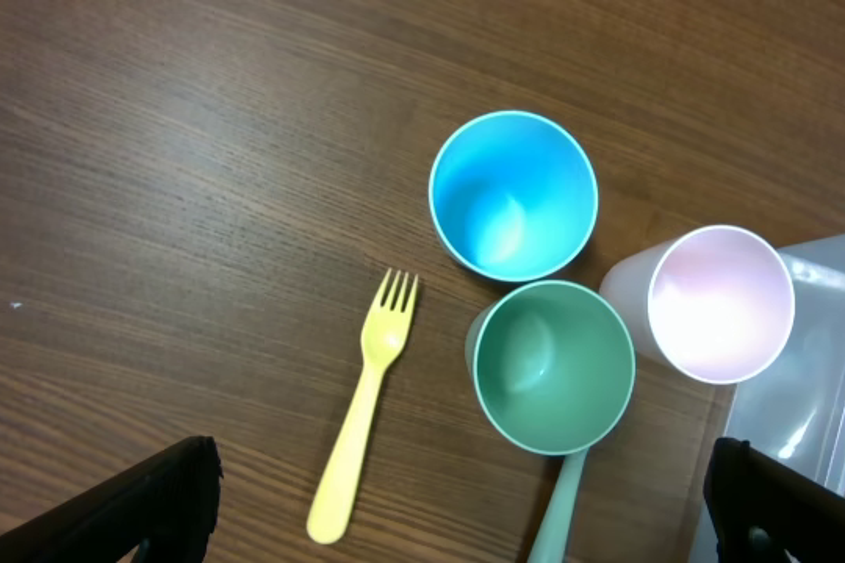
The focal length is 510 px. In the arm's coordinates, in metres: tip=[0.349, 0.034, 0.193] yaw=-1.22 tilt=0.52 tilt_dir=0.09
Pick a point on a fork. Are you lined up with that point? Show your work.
Fork: at (390, 315)
Spot straight below the gripper: (413, 355)
Error right in the picture ≈ -0.014 m
Error up in the picture ≈ 0.023 m
Picture right, in the arm's axes = (cos(yaw), sin(yaw)) = (cos(-1.22), sin(-1.22)) = (0.344, -0.939)
Picture up, in the arm's axes = (-sin(yaw), cos(yaw)) = (0.939, 0.344)
Move = error right * picture right + error up * picture up = -0.014 * (0.344, -0.939) + 0.023 * (0.939, 0.344) = (0.017, 0.021) m
New position = tip + move = (0.349, 0.034) + (0.017, 0.021) = (0.366, 0.055) m
Distance to move = sqrt(0.017^2 + 0.021^2) = 0.027 m
Lined up (within 0.02 m)? 0.027 >= 0.02, so no
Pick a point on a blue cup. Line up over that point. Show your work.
Blue cup: at (512, 174)
Spot straight below the gripper: (413, 355)
Error right in the picture ≈ 0.053 m
Error up in the picture ≈ 0.103 m
Picture right, in the arm's axes = (cos(yaw), sin(yaw)) = (cos(-1.22), sin(-1.22)) = (0.344, -0.939)
Picture up, in the arm's axes = (-sin(yaw), cos(yaw)) = (0.939, 0.344)
Move = error right * picture right + error up * picture up = 0.053 * (0.344, -0.939) + 0.103 * (0.939, 0.344) = (0.115, -0.014) m
New position = tip + move = (0.349, 0.034) + (0.115, -0.014) = (0.464, 0.020) m
Distance to move = sqrt(0.115^2 + (-0.014)^2) = 0.116 m
Lined up before the move (within 0.02 m)? 0.116 >= 0.02, so no
